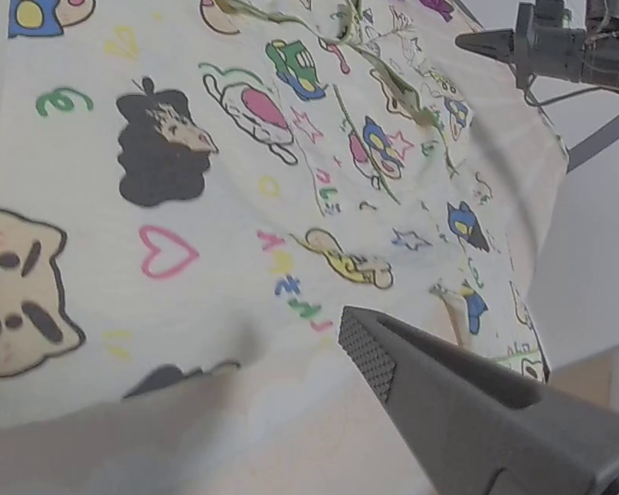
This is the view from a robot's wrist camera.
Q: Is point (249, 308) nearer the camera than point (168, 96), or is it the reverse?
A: point (249, 308)
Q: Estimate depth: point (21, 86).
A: 0.105 m
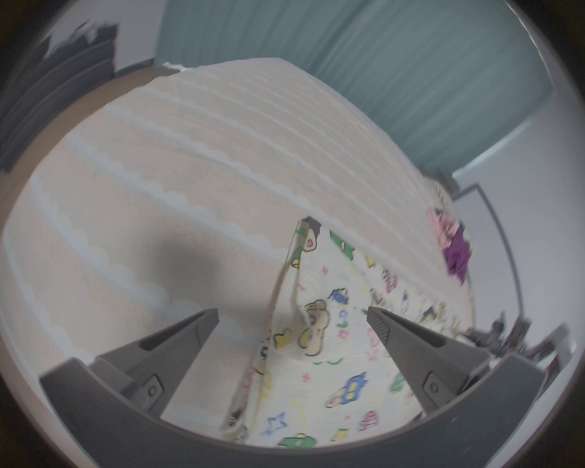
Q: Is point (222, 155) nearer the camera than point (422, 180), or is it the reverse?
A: point (222, 155)
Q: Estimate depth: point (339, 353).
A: 0.121 m
